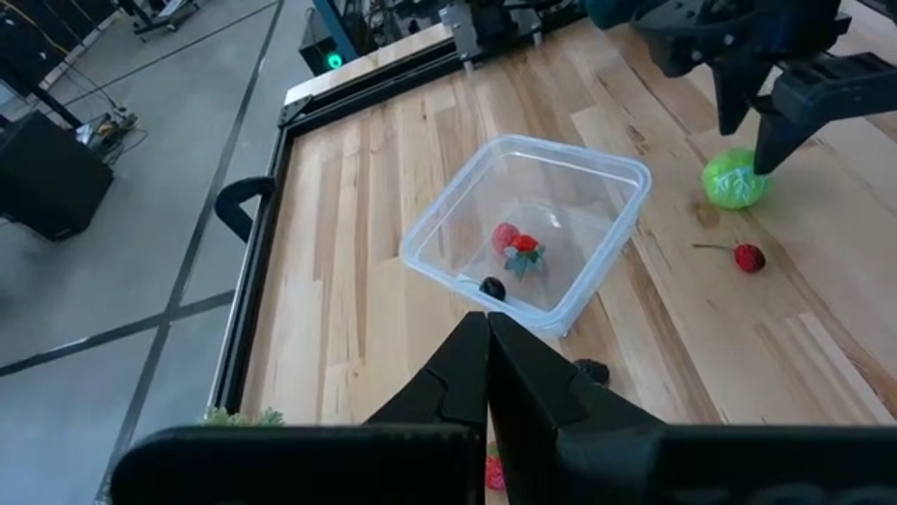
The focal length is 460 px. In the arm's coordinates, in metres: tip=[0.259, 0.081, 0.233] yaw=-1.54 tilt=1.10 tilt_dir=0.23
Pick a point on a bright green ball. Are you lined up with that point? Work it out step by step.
Bright green ball: pixel (736, 188)
Where the gripper would land if it went straight down: below the image
Error right in the image ≈ 0.150 m
Error up in the image ≈ 0.218 m
Image right, in the arm's axes = (cos(yaw), sin(yaw)) = (cos(-1.54), sin(-1.54)) = (0.031, -1.000)
Image up, in the arm's axes = (-sin(yaw), cos(yaw)) = (1.000, 0.031)
Move = error right * image right + error up * image up = 0.150 * (0.031, -1.000) + 0.218 * (1.000, 0.031) = (0.223, -0.143) m
New position = tip + move = (0.259, 0.081) + (0.223, -0.143) = (0.482, -0.062) m
Length of the move = sqrt(0.223^2 + (-0.143)^2) = 0.265 m
Lined up (within 0.02 m)? 0.265 >= 0.02, so no
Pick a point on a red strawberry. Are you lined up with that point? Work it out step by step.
Red strawberry: pixel (506, 232)
Where the gripper would land if it went straight down: below the image
Error right in the image ≈ -0.042 m
Error up in the image ≈ 0.253 m
Image right, in the arm's axes = (cos(yaw), sin(yaw)) = (cos(-1.54), sin(-1.54)) = (0.031, -1.000)
Image up, in the arm's axes = (-sin(yaw), cos(yaw)) = (1.000, 0.031)
Move = error right * image right + error up * image up = -0.042 * (0.031, -1.000) + 0.253 * (1.000, 0.031) = (0.252, 0.050) m
New position = tip + move = (0.259, 0.081) + (0.252, 0.050) = (0.511, 0.131) m
Length of the move = sqrt(0.252^2 + 0.050^2) = 0.257 m
Lined up (within 0.02 m)? 0.257 >= 0.02, so no
